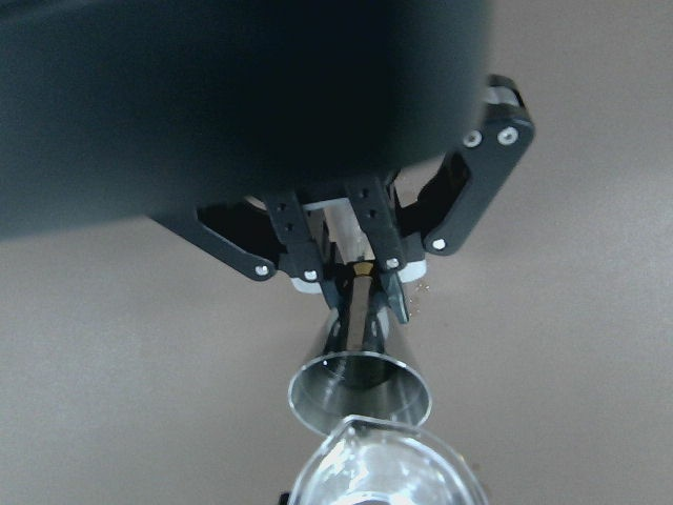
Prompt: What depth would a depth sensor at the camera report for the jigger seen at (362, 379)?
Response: Approx. 7.5 in.

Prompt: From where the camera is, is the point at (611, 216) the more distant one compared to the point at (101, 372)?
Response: No.

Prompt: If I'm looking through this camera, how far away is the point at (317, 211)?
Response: Approx. 7.5 in.

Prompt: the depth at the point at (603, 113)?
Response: Approx. 12.3 in.

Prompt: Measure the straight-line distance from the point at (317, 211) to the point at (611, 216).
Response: Approx. 9.1 in.

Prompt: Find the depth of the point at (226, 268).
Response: Approx. 13.8 in.

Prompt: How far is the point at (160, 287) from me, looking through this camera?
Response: Approx. 14.0 in.

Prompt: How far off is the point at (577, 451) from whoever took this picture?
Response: Approx. 13.9 in.

